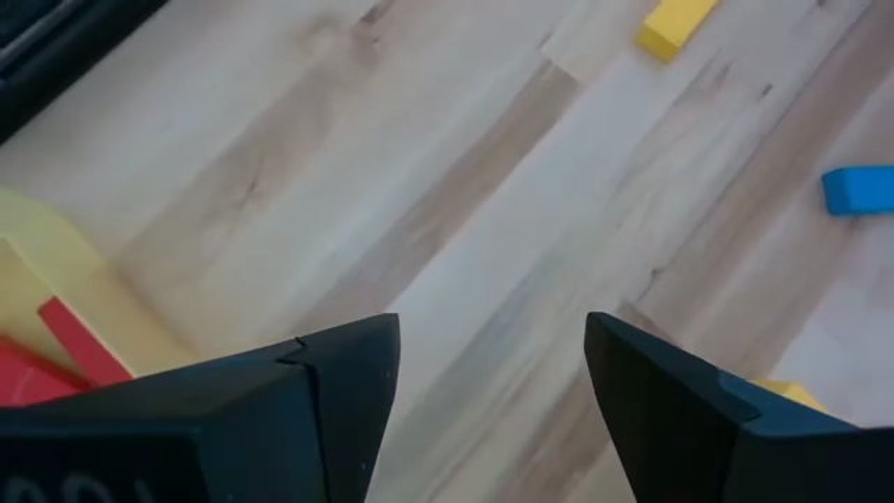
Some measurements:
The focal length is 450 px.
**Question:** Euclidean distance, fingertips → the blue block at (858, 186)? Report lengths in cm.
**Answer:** 25.9 centimeters.

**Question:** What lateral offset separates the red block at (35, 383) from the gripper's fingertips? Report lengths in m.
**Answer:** Left by 0.205 meters.

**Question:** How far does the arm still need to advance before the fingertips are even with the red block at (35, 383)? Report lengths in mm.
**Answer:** 80 millimeters.

